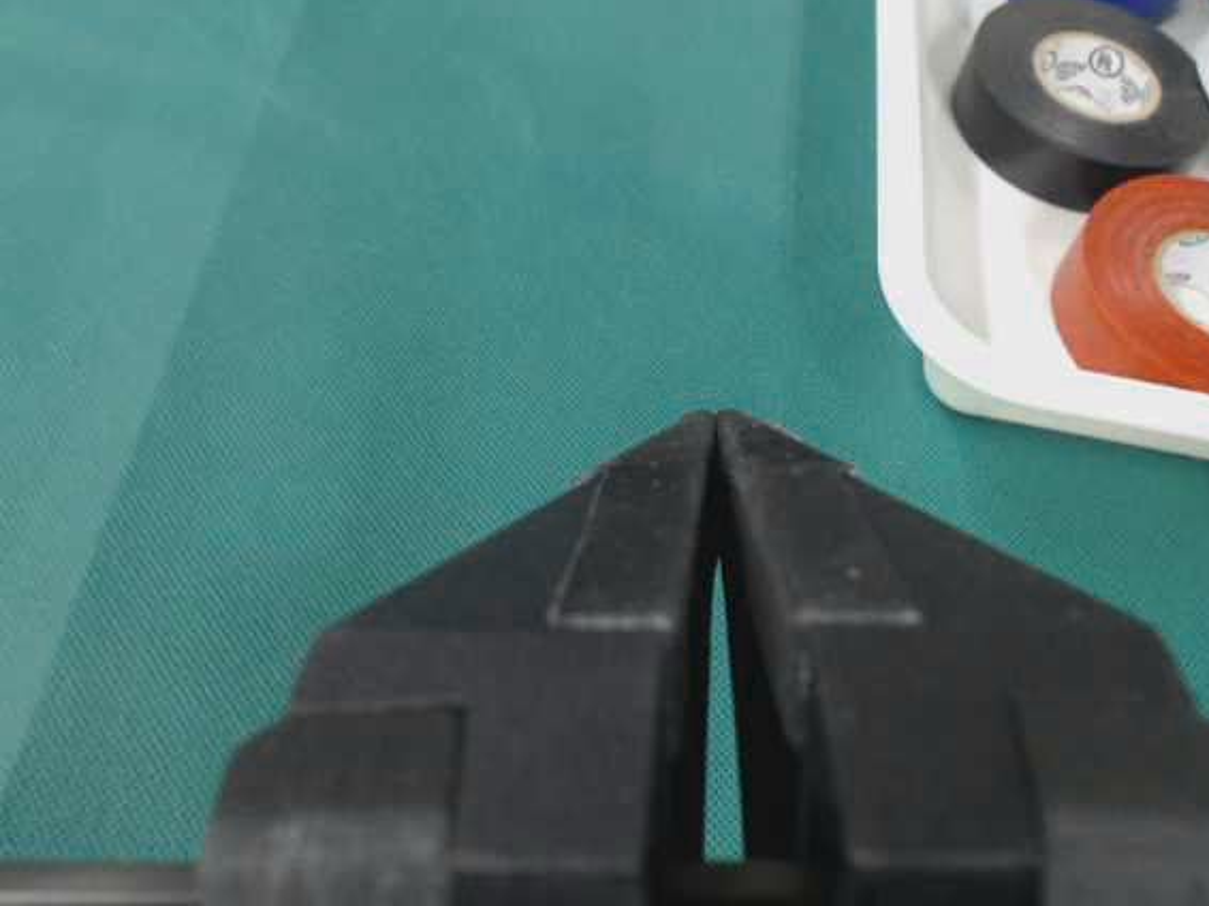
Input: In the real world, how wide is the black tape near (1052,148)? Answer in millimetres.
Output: 60 mm
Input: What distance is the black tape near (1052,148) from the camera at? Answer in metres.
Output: 0.34 m
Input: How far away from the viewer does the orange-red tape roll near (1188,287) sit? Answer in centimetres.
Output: 31 cm
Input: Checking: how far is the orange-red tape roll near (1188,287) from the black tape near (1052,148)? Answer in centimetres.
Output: 5 cm
